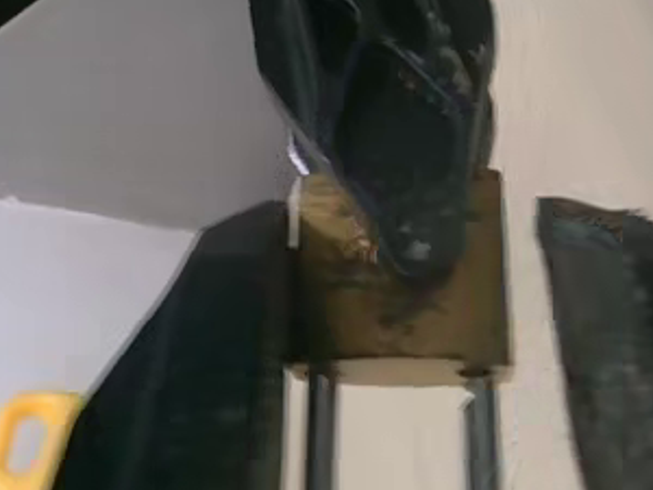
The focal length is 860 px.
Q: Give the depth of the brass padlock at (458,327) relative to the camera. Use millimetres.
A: 95 millimetres
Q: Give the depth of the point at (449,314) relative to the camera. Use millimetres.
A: 95 millimetres
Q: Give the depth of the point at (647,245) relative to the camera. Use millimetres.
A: 83 millimetres
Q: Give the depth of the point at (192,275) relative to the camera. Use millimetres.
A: 86 millimetres
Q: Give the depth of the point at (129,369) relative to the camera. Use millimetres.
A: 75 millimetres
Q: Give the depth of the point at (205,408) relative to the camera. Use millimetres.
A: 69 millimetres
